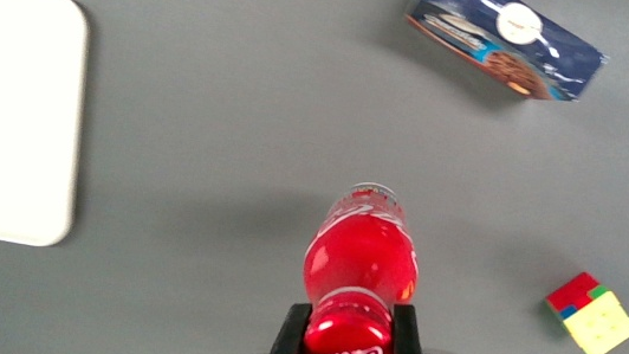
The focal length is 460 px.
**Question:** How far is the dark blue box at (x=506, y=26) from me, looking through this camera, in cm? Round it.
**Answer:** 35 centimetres.

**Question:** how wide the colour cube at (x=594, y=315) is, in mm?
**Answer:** 59 millimetres.

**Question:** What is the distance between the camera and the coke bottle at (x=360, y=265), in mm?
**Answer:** 178 millimetres.

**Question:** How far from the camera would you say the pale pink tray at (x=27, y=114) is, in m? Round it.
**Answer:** 0.47 metres.

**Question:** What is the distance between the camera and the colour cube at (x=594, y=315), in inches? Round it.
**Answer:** 18 inches.

